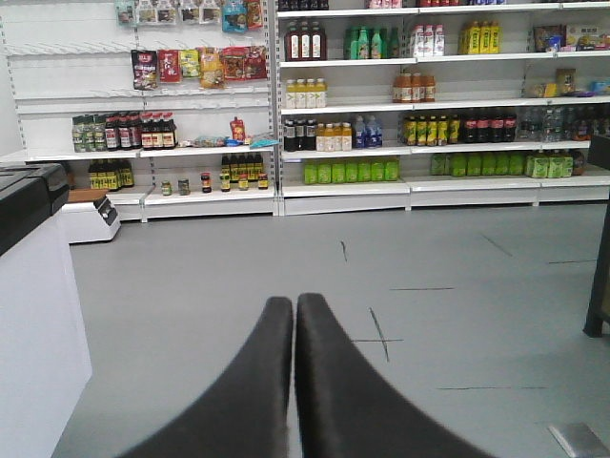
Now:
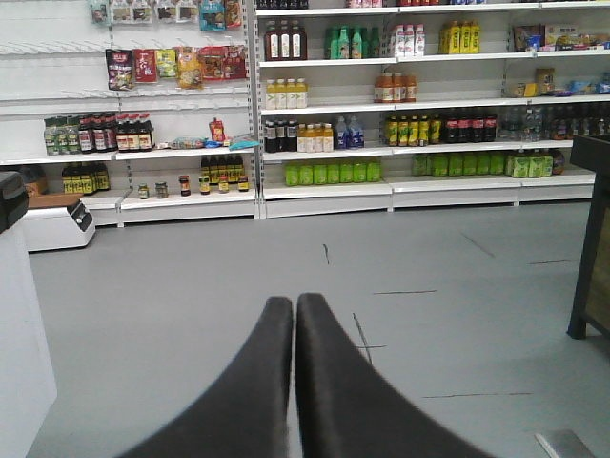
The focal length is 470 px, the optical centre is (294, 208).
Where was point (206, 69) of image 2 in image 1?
[228, 69]
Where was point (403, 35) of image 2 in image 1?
[422, 36]
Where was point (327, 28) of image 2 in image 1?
[347, 28]
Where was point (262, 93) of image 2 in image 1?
[282, 93]
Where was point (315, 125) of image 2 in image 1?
[334, 124]
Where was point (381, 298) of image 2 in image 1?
[398, 294]
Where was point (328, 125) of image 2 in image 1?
[347, 124]
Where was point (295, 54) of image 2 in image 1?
[315, 55]
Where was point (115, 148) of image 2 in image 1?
[140, 146]
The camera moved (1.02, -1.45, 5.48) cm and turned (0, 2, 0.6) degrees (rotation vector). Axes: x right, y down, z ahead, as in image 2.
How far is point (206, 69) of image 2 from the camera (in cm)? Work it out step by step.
Same point in image 1: (228, 69)
Lens distortion: small
With the camera's turn undone = (228, 69) rotated by (0, -2, -0.6) degrees = (210, 69)
Shift in x = 210 − 206 = 4 px, too small to triangulate
Estimated depth ≈ 320.0 cm
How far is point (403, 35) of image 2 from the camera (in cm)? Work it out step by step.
Same point in image 1: (422, 36)
Lens distortion: small
With the camera's turn undone = (422, 36) rotated by (0, -2, -0.6) degrees = (403, 36)
Shift in y = 36 − 35 = 1 px, too small to triangulate
Estimated depth ≈ 304.9 cm
